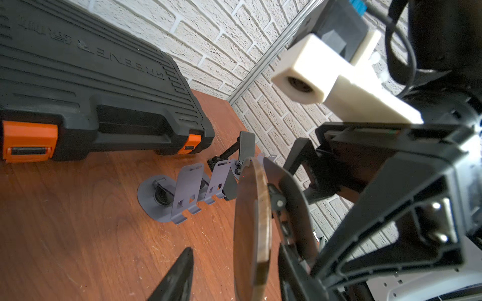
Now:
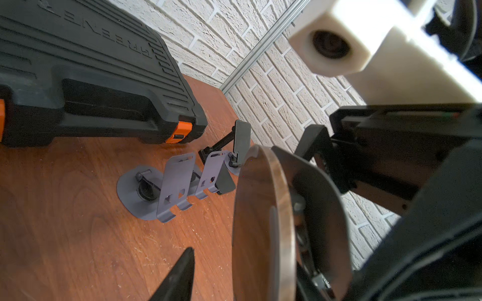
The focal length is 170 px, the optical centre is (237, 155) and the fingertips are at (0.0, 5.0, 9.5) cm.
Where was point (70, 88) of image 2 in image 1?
[102, 112]
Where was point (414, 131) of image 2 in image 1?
[367, 145]
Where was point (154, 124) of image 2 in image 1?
[167, 137]
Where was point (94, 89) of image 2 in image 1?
[120, 111]
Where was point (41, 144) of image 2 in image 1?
[80, 158]
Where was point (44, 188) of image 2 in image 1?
[81, 194]
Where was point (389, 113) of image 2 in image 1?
[356, 129]
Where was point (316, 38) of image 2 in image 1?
[290, 79]
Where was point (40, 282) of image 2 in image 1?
[80, 270]
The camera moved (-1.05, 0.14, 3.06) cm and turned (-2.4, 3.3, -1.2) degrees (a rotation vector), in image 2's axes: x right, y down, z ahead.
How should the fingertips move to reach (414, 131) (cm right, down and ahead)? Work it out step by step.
Same point in image 1: (367, 145)
Lens distortion: small
Without the rotation = (367, 145) rotated by (2.4, -3.3, 1.2) degrees = (353, 141)
Disparity in x = 353 - 414 = -61 px
Pixels from centre = 353 - 237 = 116 px
Depth = (focal length * move right - pixels from centre * move ahead) / disparity = (170 * (-1.05) - 116 * 3.06) / (-61) = (-178.5 - 354.96) / (-61) = -533.46 / (-61) = 8.7 cm
Right of the camera = (x - centre x) * depth / focal length = (414 - 237) * 8.7 / 170 = 9.1 cm
Down from the camera = (y - centre y) * depth / focal length = (131 - 155) * 8.7 / 170 = -1.2 cm
From the fingertips = (right, down, depth) - fingertips = (9.1, -1.2, 8.7) - (0.0, 5.0, 9.5) = (9.1, -6.2, -0.8) cm
Between the fingers? no
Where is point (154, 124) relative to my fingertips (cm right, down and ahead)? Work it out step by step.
Same point in image 1: (167, 137)
Lens distortion: small
Without the rotation = (167, 137) rotated by (2.4, -3.3, 1.2) degrees = (155, 128)
Disparity in y = 128 - 124 = 4 px, too small to triangulate
Estimated depth ≈ 28.3 cm
Right of the camera ≈ -13.9 cm
Down from the camera ≈ -4.8 cm
From the fingertips = (right, down, depth) - fingertips = (-13.9, -4.8, 28.3) - (0.0, 5.0, 9.5) = (-13.9, -9.8, 18.8) cm
Between the fingers? no
